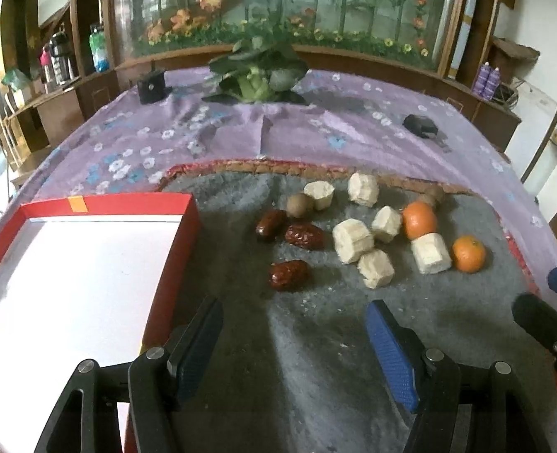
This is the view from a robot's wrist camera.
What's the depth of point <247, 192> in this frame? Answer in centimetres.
Roughly 22.6 cm from the viewpoint.
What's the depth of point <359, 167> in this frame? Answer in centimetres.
Roughly 25.9 cm from the viewpoint.
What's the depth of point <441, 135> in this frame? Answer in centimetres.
Roughly 37.5 cm from the viewpoint.
